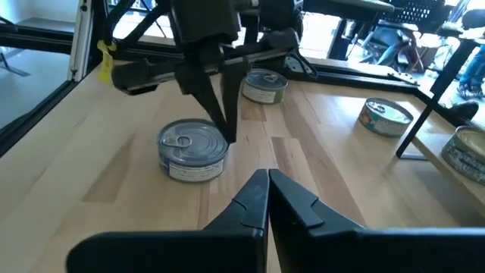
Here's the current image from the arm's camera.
**After a quarter turn to the right, which edge would the green-labelled tin seen at (464, 149) be closer to, the top or bottom?**
Bottom.

**In pixel coordinates where y counts downward from the top row, which of the silver-lidded can seen at (265, 83) or the albacore tuna can seen at (192, 144) has the larger y value?**
The albacore tuna can.

**Would a line sliding down from the top of the photo reach the albacore tuna can seen at (192, 144) before the silver-lidded can seen at (265, 83)?**
No.

**Sweeping a sheet leftward across the whole view, which ends up covered first: the albacore tuna can seen at (192, 144) or the silver-lidded can seen at (265, 83)?**
The silver-lidded can.

**If the silver-lidded can seen at (265, 83) were in the middle of the frame, which direction, left or right, would the camera turn to put the albacore tuna can seen at (192, 144) there instead?**
Left.

